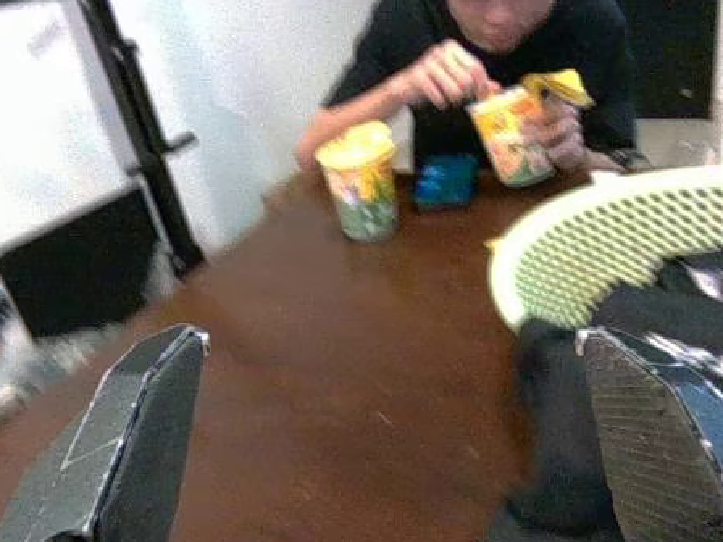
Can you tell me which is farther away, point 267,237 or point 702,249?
point 267,237
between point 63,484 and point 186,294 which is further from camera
point 186,294
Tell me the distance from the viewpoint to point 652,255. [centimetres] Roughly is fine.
57
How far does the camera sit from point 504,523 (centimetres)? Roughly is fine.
35
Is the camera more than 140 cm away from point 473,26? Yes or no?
no
